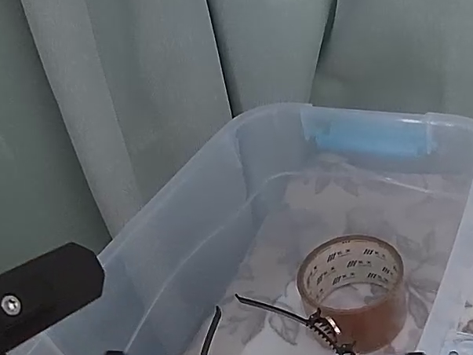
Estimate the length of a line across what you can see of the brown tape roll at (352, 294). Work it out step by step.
Actual size ≈ 9.7 cm
Opposite edges: (318, 246), (401, 328)
Apparent size = √((401 - 318)² + (328 - 246)²) = 117 px
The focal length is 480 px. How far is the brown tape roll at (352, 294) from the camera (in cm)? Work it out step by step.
Distance from the camera = focal length · actual size / apparent size = 480 · 9.7 / 117 = 39.8 cm
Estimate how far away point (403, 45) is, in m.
0.388
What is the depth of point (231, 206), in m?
0.381
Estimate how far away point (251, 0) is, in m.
0.389
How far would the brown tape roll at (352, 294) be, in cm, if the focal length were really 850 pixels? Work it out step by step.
Distance from the camera = focal length · actual size / apparent size = 850 · 9.7 / 117 = 70.5 cm
